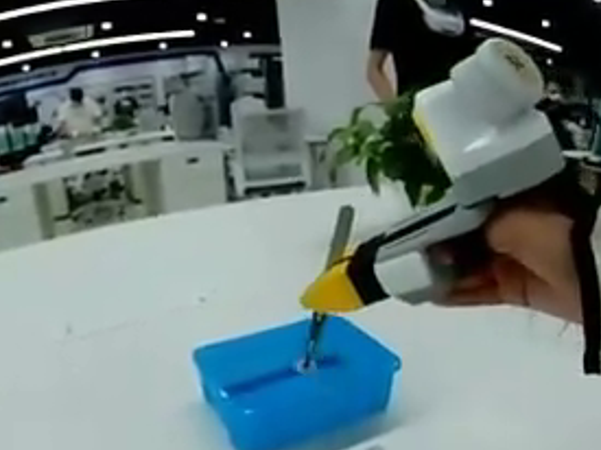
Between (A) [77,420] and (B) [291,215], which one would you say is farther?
(B) [291,215]

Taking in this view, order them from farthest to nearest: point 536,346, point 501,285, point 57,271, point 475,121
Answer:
point 57,271 > point 536,346 > point 501,285 > point 475,121

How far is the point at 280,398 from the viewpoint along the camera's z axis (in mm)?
427

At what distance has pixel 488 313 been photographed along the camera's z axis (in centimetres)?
60.6

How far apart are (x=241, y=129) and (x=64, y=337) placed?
2593 mm

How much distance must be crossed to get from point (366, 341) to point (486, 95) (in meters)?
0.305

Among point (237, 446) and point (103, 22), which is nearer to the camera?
point (237, 446)

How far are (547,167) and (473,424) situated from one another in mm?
278

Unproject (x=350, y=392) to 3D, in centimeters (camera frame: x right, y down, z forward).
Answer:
(4.7, 14.3, 38.4)

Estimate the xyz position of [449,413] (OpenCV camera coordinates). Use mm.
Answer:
(149, 172, 403)

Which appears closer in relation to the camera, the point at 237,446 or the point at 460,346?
the point at 237,446

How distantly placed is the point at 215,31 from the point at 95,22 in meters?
1.490

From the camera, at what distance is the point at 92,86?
507.2 centimetres

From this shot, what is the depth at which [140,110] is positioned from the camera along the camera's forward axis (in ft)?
17.209

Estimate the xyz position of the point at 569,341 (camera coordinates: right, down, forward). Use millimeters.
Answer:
(364, 131, 528)

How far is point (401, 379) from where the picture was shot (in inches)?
18.27

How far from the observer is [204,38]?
5.490 m

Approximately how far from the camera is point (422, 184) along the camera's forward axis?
2.585ft

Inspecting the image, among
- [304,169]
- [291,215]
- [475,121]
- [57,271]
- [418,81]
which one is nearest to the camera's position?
[475,121]

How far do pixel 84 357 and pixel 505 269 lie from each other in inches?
18.93

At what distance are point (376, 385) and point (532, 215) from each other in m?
0.237

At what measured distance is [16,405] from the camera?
405mm

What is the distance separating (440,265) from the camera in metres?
0.244
